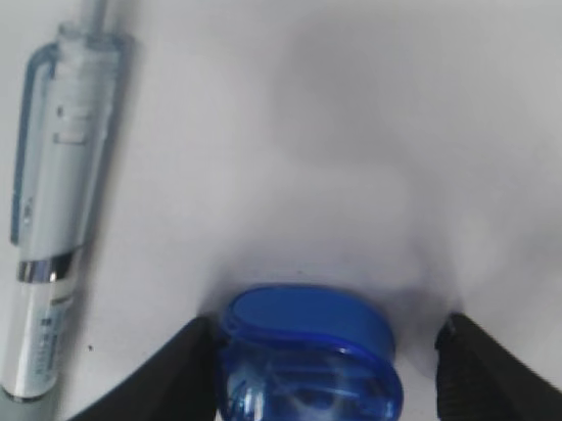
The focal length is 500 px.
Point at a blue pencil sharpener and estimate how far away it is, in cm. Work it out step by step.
Location: (308, 373)
Opposite edges: (218, 372), (395, 372)
Size in pixels = 395 − 218 = 177 px
Physical size ≈ 3.6 cm
Depth = focal length × physical size ÷ size in pixels = 500 × 3.6 ÷ 177 = 10.2 cm
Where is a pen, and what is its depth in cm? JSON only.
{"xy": [51, 235], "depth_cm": 9.8}
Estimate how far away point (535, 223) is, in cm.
10.5
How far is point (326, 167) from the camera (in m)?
0.100
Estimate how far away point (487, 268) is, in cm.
11.0
